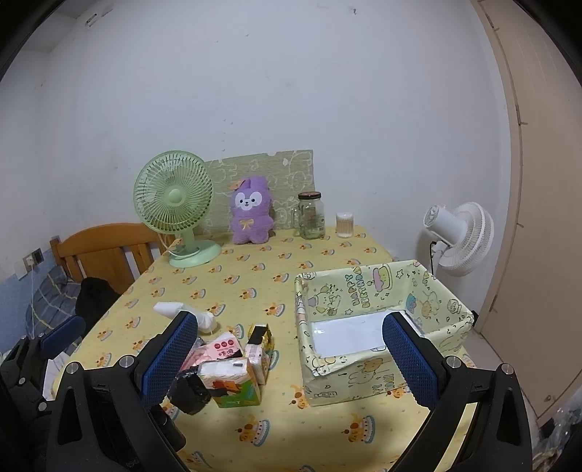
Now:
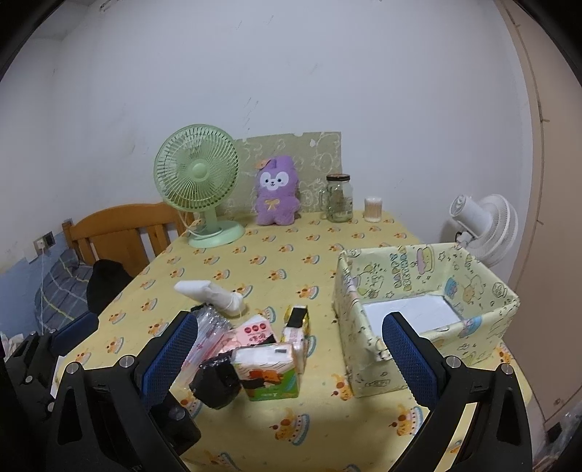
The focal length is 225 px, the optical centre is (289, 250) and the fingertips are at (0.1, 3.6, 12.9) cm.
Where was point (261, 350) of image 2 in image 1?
[221, 364]
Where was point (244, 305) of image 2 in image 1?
[215, 323]
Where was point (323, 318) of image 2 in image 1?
[286, 334]
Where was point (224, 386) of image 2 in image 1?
[196, 395]
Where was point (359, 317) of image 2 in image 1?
[302, 337]
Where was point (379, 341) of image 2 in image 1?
[316, 359]
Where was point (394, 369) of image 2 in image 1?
[338, 382]
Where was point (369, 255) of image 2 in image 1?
[324, 277]
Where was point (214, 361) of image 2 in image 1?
[186, 373]
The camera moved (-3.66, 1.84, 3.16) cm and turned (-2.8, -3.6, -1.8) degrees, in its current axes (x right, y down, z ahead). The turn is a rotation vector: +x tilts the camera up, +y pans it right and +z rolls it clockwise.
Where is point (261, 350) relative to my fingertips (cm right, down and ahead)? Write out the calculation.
Same point in image 1: (221, 364)
Lens distortion: too large to triangulate
Depth by eye ≈ 18.8 cm
Right of the camera ≈ -2.5 cm
Down from the camera ≈ 9.1 cm
Offset = (right, down, depth) - fingertips = (-2.5, 9.1, 18.8) - (0.1, 3.6, 12.9) = (-2.6, 5.5, 5.9) cm
Between the fingers? no
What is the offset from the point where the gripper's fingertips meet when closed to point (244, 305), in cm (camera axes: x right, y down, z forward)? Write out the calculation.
Same point in image 1: (215, 323)
Lens distortion: too large to triangulate
Depth by eye ≈ 33.0 cm
Right of the camera ≈ -6.8 cm
Down from the camera ≈ 8.4 cm
Offset = (right, down, depth) - fingertips = (-6.8, 8.4, 33.0) - (0.1, 3.6, 12.9) = (-6.9, 4.8, 20.1) cm
Between the fingers? no
